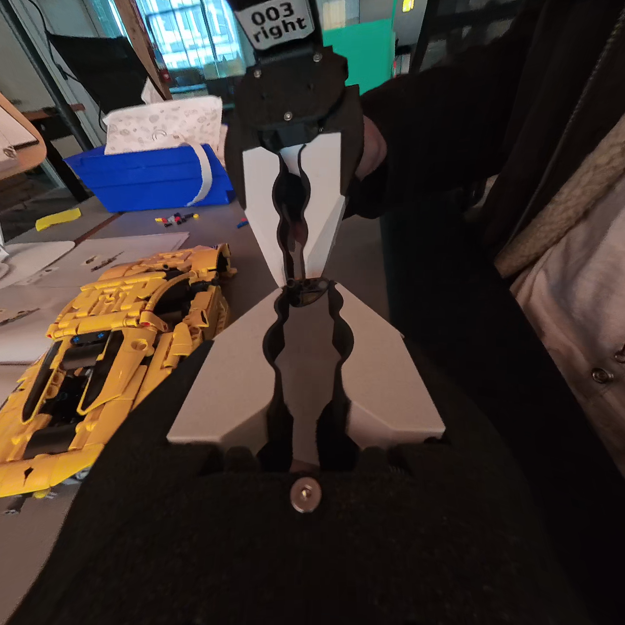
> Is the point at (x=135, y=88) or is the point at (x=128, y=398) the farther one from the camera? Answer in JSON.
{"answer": "point at (x=135, y=88)"}
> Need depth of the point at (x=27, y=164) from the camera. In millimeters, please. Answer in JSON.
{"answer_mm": 358}
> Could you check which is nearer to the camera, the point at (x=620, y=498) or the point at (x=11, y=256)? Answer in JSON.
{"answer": "point at (x=620, y=498)"}
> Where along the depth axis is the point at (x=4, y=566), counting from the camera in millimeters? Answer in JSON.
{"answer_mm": 140}
